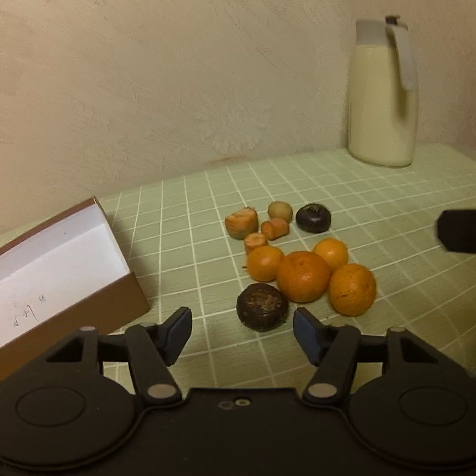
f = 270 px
the dark round fruit located at (x=262, y=307) measured width (mm): 40
camera-to-small greenish fruit located at (x=280, y=211) distance (mm): 298
less depth (the dark round fruit located at (x=262, y=307) vs the empty brown box located at (x=37, y=278)): dark round fruit
